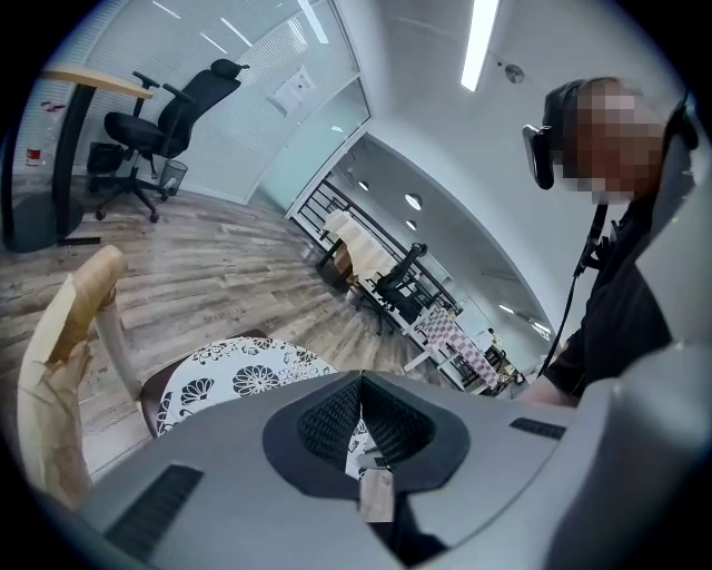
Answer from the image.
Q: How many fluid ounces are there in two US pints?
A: 32 fluid ounces
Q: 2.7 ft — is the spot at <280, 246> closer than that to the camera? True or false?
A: False
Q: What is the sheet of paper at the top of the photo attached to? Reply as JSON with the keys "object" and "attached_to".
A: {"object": "sheet of paper", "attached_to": "glass partition"}
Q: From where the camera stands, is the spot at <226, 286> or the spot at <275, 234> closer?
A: The spot at <226, 286>
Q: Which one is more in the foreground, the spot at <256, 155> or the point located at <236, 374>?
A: The point located at <236, 374>
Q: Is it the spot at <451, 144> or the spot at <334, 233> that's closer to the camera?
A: The spot at <334, 233>
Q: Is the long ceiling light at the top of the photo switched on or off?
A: The long ceiling light is switched on.
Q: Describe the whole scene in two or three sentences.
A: A wide fisheye view shows an office-like room with a wood-look floor, a glass partition and white walls. There are black office chairs, a desk and some cloth-covered tables, and a person wearing a head-mounted device stands on the right. A grey gripper-like device fills the bottom of the view, beside a chair seat with a black-and-white flower pattern.
